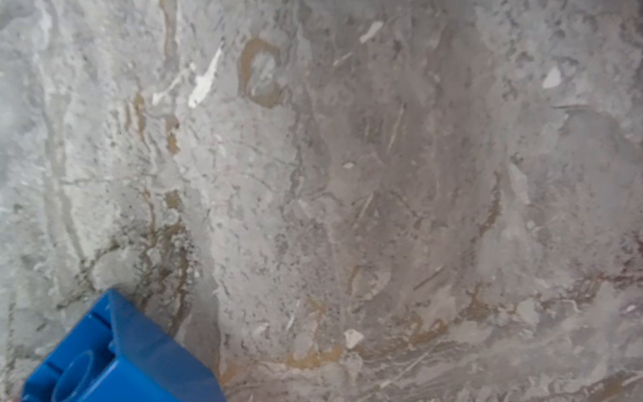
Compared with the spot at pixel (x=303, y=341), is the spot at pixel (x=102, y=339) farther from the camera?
nope
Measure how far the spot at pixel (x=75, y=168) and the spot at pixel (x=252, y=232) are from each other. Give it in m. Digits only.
0.045
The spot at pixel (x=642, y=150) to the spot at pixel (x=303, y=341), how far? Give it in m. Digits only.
0.121
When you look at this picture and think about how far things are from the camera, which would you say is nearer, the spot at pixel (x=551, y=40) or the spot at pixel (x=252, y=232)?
spot at pixel (x=252, y=232)
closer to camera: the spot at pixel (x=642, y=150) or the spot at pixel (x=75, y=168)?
spot at pixel (x=75, y=168)
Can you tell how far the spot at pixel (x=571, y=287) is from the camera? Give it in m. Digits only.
0.174
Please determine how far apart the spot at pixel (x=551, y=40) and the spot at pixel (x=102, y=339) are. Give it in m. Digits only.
0.136
